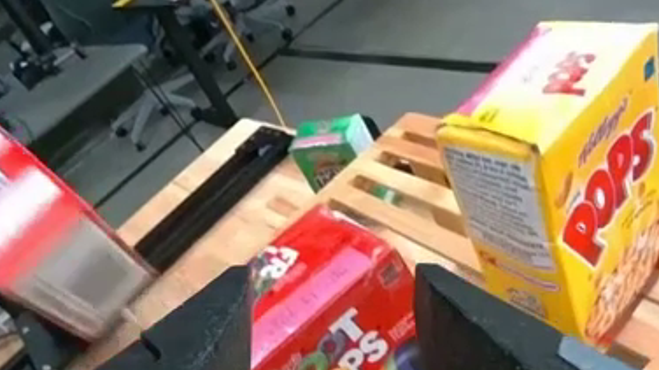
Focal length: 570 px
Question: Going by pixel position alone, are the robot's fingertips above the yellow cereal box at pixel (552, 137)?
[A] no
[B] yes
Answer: A

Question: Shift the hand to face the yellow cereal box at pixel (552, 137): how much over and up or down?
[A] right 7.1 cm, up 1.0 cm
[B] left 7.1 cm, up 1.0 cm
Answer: A

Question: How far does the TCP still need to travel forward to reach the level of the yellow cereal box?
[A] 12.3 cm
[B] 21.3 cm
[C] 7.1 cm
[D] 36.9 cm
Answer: C

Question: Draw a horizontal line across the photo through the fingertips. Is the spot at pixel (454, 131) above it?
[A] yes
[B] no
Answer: A

